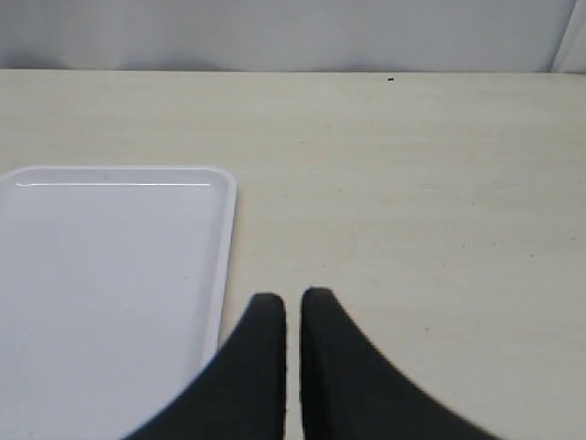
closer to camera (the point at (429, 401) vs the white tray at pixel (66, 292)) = point at (429, 401)
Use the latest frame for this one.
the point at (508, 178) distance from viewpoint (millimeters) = 522
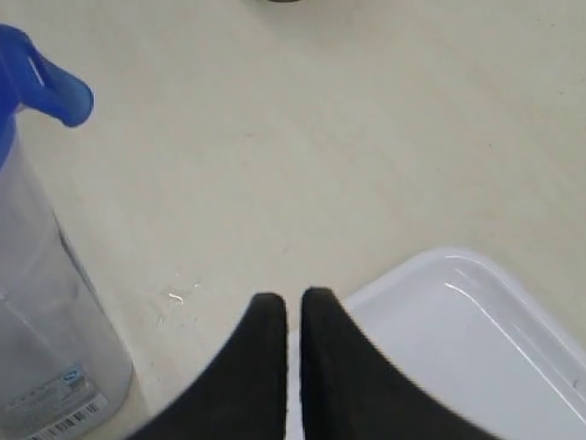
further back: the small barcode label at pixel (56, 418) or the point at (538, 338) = point at (538, 338)
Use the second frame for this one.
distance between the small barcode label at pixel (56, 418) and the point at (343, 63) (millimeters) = 289
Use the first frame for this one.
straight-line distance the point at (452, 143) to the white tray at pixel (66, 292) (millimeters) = 370
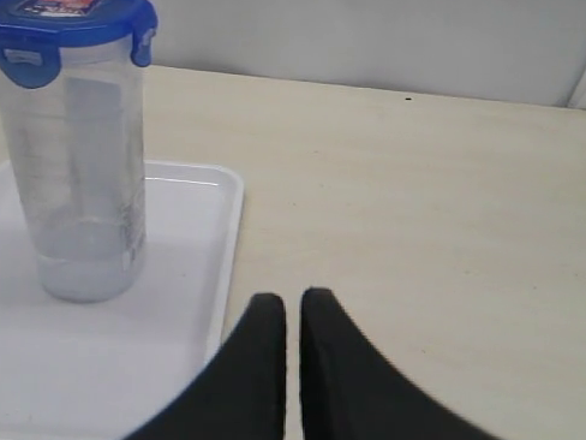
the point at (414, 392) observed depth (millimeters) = 79
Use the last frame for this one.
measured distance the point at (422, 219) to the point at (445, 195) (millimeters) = 48
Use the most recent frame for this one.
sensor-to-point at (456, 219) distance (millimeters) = 487
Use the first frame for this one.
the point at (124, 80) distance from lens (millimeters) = 677
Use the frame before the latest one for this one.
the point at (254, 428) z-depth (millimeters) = 68
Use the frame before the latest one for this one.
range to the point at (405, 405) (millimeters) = 74
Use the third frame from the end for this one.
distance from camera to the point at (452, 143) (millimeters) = 569
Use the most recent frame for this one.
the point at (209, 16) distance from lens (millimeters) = 667
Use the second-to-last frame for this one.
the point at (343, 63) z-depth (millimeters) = 414
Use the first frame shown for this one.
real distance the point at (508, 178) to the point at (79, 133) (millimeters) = 403
